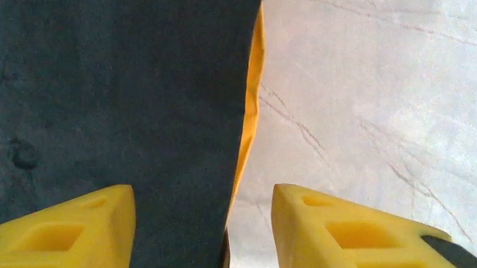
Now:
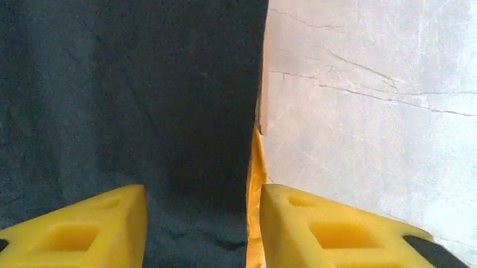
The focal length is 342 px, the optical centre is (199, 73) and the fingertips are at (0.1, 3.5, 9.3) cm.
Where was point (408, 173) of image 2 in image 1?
[379, 81]
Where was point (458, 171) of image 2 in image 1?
[419, 81]
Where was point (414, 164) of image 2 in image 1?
[385, 73]
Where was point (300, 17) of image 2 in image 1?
out of view
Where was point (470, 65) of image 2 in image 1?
out of view
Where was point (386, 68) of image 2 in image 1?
out of view
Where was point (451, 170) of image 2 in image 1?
[414, 80]
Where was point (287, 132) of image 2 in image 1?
[278, 40]
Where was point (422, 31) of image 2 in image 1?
out of view
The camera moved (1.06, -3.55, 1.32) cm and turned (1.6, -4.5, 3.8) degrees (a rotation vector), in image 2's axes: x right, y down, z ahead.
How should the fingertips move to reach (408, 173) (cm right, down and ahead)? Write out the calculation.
Match in image 1: (379, 81)
Lens distortion: small
Without the rotation = (379, 81) rotated by (-1.6, 4.5, -3.8) degrees = (415, 78)
Parallax in y = 78 - 173 = -95 px
Pixels from centre = 78 - 73 = 5 px
Depth = (focal length · move down - pixels from centre · move ahead) / parallax = (342 · (-3.55) - 5 · 1.32) / (-95) = (-1214.1 - 6.6) / (-95) = -1220.7 / (-95) = 12.8 cm
Right of the camera = (x - centre x) · depth / focal length = (408 - 199) · 12.8 / 342 = 7.8 cm
Down from the camera = (y - centre y) · depth / focal length = (173 - 73) · 12.8 / 342 = 3.7 cm
From the fingertips = (right, down, depth) - fingertips = (7.8, 3.7, 12.8) - (0.1, 3.5, 9.3) = (7.7, 0.2, 3.5) cm
Is that point where the fingertips would close? no
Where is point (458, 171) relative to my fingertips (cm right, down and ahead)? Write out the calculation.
Match in image 1: (419, 81)
Lens distortion: small
Without the rotation = (419, 81) rotated by (-1.6, 4.5, -3.8) degrees = (460, 75)
Parallax in y = 75 - 171 = -96 px
Pixels from centre = 75 - 73 = 2 px
Depth = (focal length · move down - pixels from centre · move ahead) / parallax = (342 · (-3.55) - 2 · 1.32) / (-96) = (-1214.1 - 2.64) / (-96) = -1216.74 / (-96) = 12.7 cm
Right of the camera ≈ 9.8 cm
Down from the camera ≈ 3.6 cm
From the fingertips = (right, down, depth) - fingertips = (9.8, 3.6, 12.7) - (0.1, 3.5, 9.3) = (9.7, 0.1, 3.4) cm
Is that point where the fingertips would close? no
